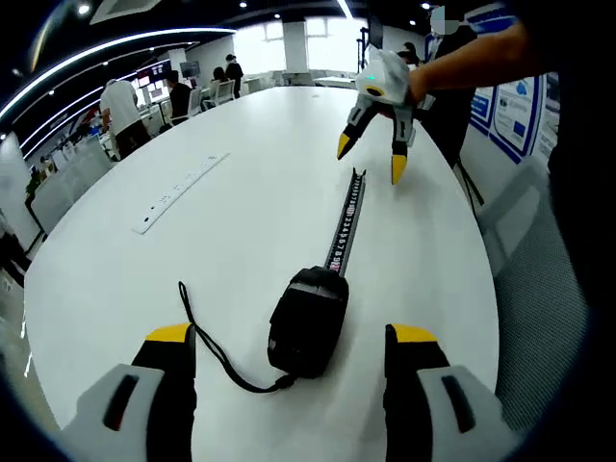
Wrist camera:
Work out how far the spot at pixel 346,110 is from the camera's viewpoint. (Unit: cm) Number only. 78.6
Say whether the spot at pixel 132,170 sits closer to the lens than the spot at pixel 295,395 does. Return a boolean. false
Estimate depth: the case near 310,319. (Unit: cm) Number only. 11.3
